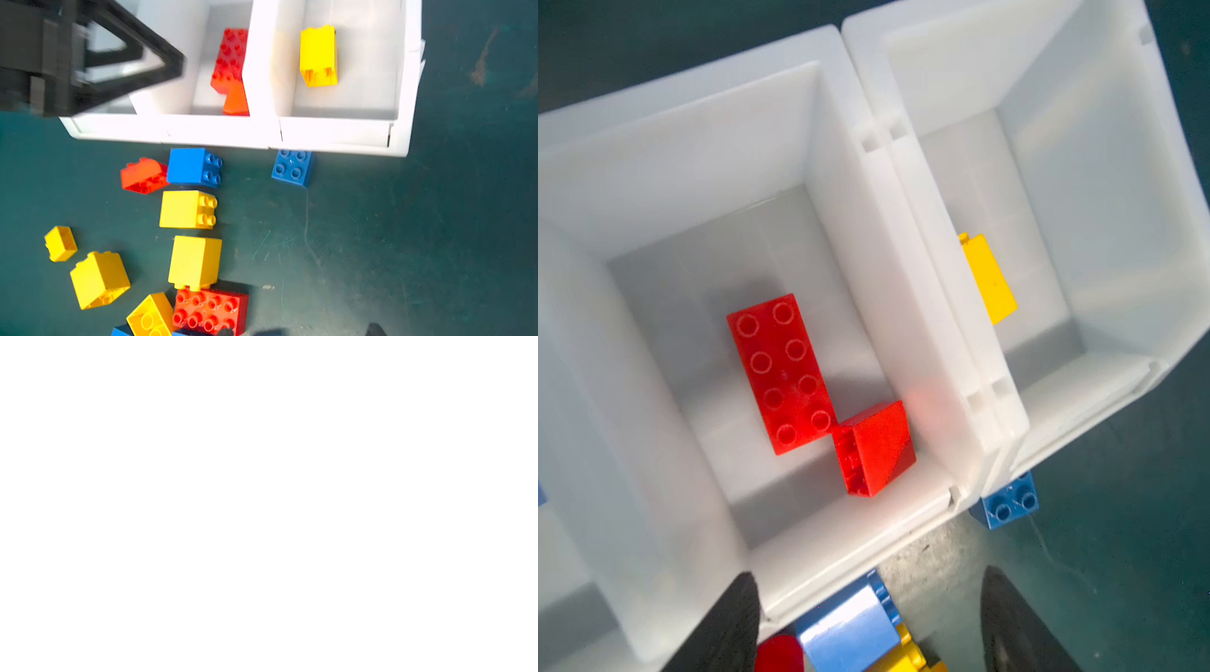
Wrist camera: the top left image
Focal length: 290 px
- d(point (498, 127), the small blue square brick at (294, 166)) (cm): 17.7
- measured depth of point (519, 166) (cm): 22.4
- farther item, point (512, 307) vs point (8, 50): point (512, 307)
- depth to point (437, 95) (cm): 25.9
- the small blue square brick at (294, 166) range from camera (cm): 27.0
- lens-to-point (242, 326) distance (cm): 26.5
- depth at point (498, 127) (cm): 23.6
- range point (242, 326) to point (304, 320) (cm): 5.6
